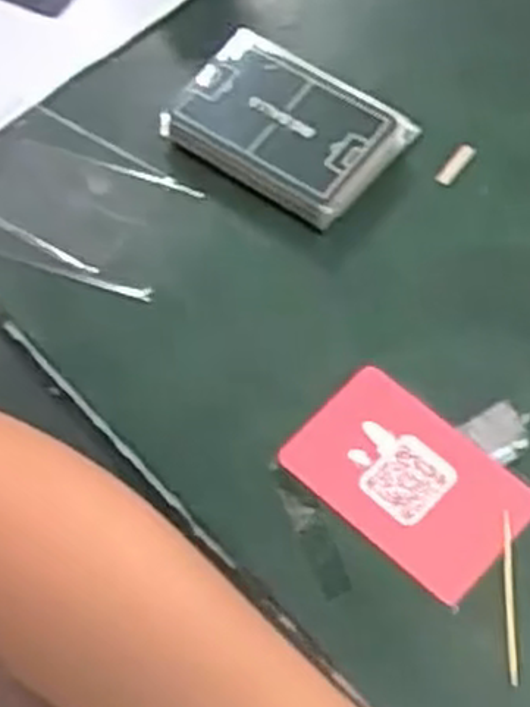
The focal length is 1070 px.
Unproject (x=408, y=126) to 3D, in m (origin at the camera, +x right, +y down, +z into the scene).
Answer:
(0.061, -0.096, 0.458)

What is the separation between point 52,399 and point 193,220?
9.5 cm

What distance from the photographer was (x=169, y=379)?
421 mm

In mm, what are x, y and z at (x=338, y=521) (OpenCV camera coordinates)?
(27, 61, 387)

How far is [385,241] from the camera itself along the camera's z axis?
17.56 inches

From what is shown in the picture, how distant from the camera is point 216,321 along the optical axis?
0.428 m

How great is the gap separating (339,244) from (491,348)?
3.06 inches

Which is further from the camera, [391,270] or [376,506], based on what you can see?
[391,270]

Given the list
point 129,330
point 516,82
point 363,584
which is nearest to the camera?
point 363,584

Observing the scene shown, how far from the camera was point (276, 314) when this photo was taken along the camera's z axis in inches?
16.91

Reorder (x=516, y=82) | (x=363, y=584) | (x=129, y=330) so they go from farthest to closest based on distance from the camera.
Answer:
1. (x=516, y=82)
2. (x=129, y=330)
3. (x=363, y=584)

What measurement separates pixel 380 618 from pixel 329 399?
0.283 ft

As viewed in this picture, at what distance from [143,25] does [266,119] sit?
0.095 meters

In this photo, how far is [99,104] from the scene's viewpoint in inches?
19.05

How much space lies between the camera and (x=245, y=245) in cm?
44.8

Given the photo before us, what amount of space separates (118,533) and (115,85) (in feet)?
0.791

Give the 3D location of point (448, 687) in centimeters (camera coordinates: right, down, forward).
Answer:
(6.2, 11.2, 35.1)

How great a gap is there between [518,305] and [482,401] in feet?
0.154

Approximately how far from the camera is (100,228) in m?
0.455

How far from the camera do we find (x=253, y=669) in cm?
29.3

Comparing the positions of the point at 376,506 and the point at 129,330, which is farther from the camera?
the point at 129,330

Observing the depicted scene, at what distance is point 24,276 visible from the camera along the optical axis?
0.450 meters

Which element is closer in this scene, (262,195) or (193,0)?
(262,195)
